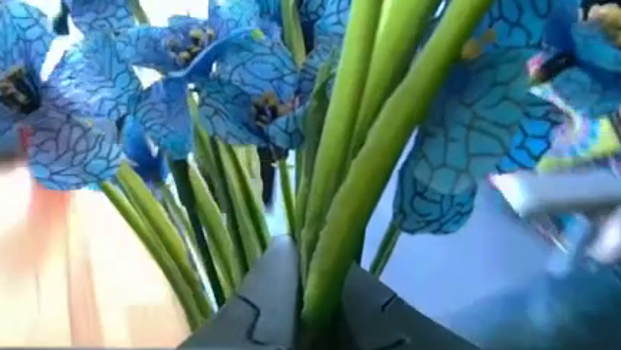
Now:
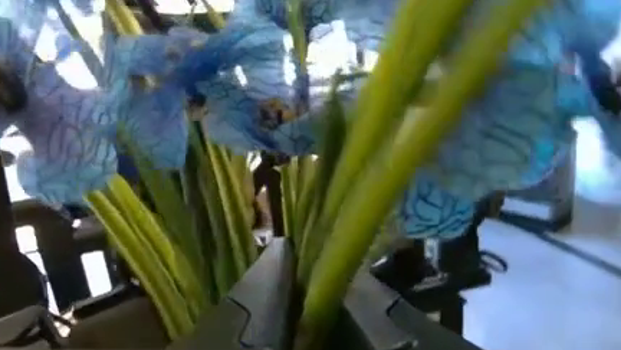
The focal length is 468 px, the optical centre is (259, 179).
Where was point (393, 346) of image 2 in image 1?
on the gripper
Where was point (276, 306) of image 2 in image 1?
on the gripper
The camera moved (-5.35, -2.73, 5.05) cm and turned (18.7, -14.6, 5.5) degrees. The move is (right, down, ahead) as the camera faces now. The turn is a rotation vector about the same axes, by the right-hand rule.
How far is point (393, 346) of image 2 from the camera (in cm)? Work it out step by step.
Same point in image 1: it moves with the camera, so can't triangulate
Depth by eye ≈ 6.0 cm
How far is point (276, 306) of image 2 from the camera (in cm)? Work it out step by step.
Same point in image 1: it moves with the camera, so can't triangulate
Depth by eye ≈ 7.2 cm
